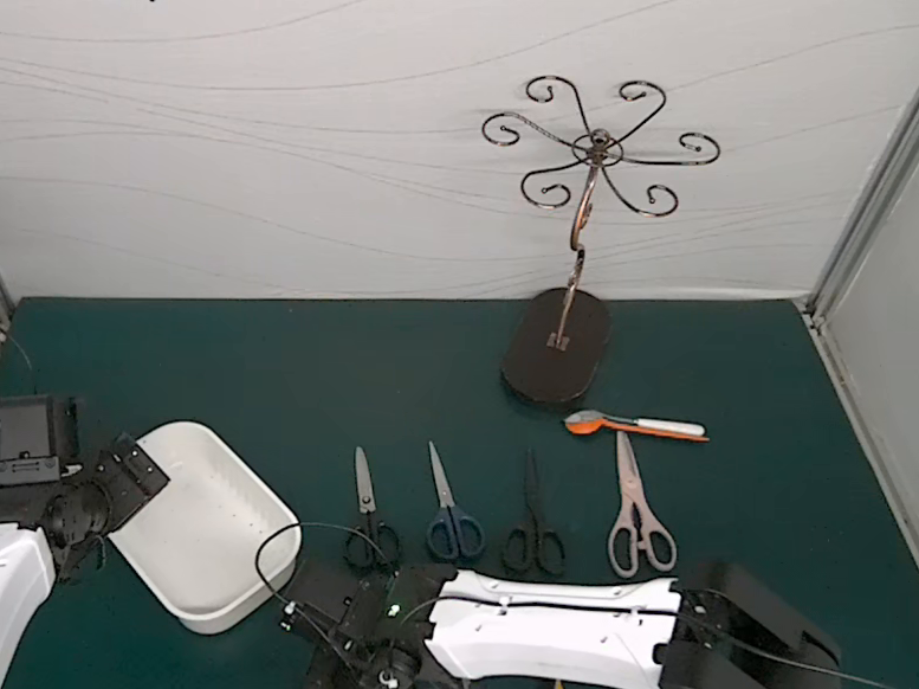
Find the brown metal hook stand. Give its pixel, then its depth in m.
(543, 362), 1.170 m
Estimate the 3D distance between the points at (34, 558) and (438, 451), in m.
0.584
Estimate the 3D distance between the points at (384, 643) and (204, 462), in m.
0.480
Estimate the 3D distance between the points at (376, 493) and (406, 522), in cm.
5.5
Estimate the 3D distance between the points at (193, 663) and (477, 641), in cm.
44.3
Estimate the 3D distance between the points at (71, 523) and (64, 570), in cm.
3.4
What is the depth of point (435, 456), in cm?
107.7
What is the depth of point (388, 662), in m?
0.627
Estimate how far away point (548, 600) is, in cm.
57.4
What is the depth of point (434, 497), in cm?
103.5
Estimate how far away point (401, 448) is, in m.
1.081
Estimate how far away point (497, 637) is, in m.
0.580
